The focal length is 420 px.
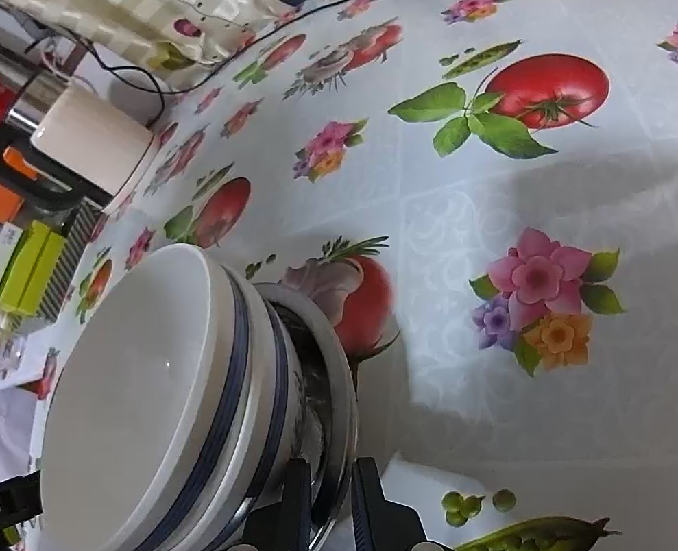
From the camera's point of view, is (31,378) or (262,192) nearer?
(262,192)

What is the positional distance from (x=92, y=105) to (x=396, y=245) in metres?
0.53

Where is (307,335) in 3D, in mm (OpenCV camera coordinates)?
(-11, 20, 143)

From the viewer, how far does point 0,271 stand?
1.705 feet

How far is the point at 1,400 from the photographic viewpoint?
0.91 m

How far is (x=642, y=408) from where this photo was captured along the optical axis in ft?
0.33

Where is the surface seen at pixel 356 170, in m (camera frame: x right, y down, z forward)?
(0.010, -0.061, 0.238)

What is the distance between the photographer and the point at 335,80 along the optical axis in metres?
0.32

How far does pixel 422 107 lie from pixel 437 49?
6.6cm

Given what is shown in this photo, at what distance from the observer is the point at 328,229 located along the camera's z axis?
0.747 feet

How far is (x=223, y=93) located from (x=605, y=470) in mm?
547

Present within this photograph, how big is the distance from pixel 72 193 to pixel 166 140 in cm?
15.5

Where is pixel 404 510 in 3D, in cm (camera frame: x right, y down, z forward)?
(1.6, 5.3, 8.5)

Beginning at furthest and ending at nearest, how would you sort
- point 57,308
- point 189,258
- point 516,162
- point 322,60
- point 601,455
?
1. point 57,308
2. point 322,60
3. point 516,162
4. point 189,258
5. point 601,455

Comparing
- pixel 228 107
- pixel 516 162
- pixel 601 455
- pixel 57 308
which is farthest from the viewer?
pixel 57 308

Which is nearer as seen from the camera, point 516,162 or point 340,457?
point 340,457

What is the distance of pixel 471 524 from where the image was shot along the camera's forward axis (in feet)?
0.37

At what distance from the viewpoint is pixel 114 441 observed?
0.14 m

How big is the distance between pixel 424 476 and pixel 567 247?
0.10 m

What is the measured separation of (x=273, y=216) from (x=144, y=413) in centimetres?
15.7

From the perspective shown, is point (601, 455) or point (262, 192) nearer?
point (601, 455)

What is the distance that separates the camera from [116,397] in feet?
0.48

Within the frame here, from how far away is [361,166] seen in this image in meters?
0.24
